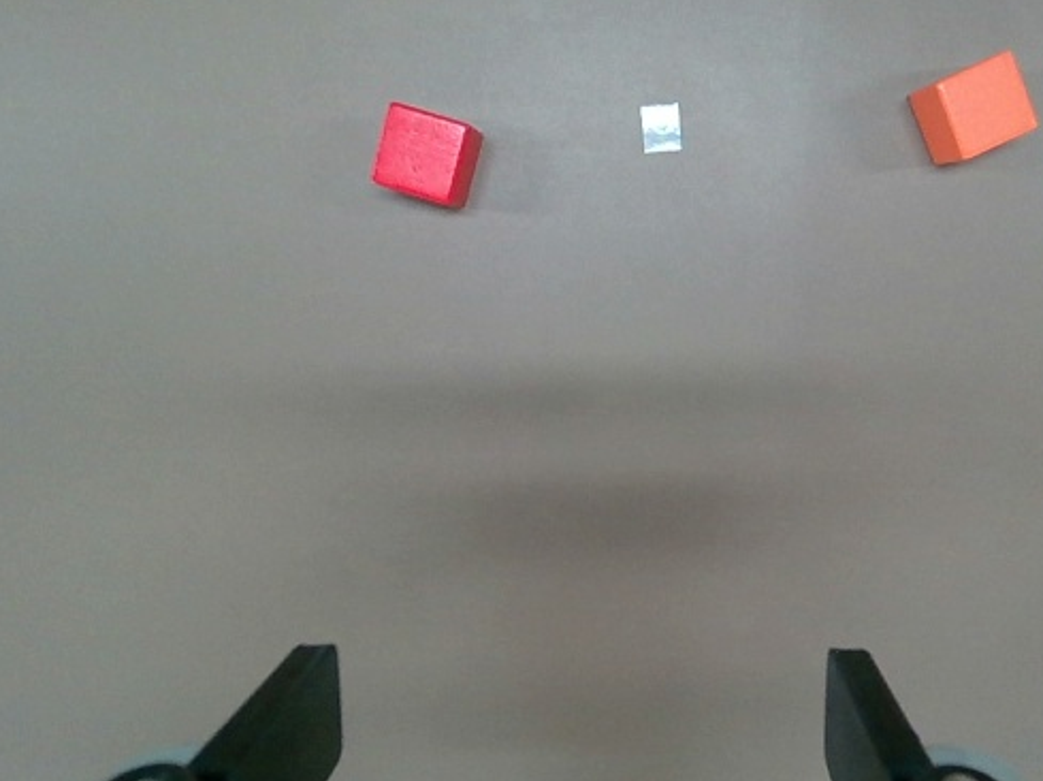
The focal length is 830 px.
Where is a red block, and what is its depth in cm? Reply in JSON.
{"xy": [429, 152], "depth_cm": 48.7}
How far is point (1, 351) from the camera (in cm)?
54.0
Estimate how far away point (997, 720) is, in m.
0.606
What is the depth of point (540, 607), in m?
0.580
